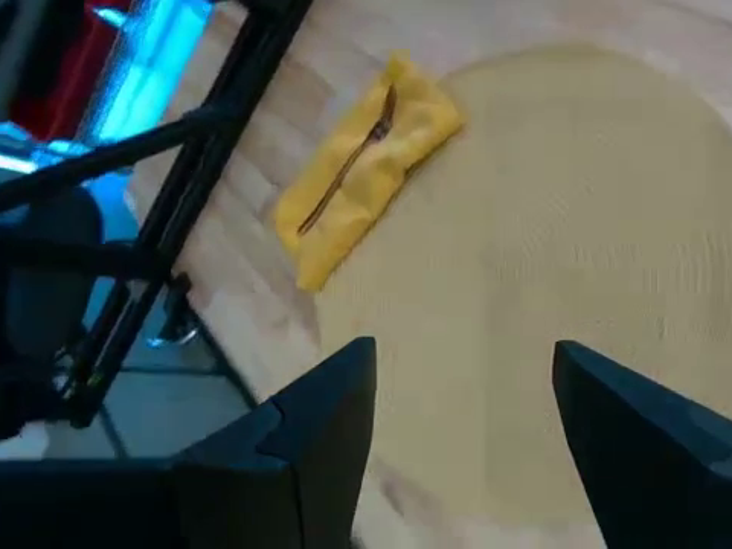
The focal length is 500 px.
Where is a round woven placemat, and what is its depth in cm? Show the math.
Location: (572, 229)
Endpoints: (439, 500), (684, 85)
Size in pixels = sqrt((684 - 439)^2 + (500 - 85)^2) = 482 px
True size ≈ 35.4 cm
Depth = focal length * true size / size in pixels = 500 * 35.4 / 482 = 36.7 cm
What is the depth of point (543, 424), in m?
0.355
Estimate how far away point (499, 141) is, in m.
0.405
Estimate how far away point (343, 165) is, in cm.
48.8
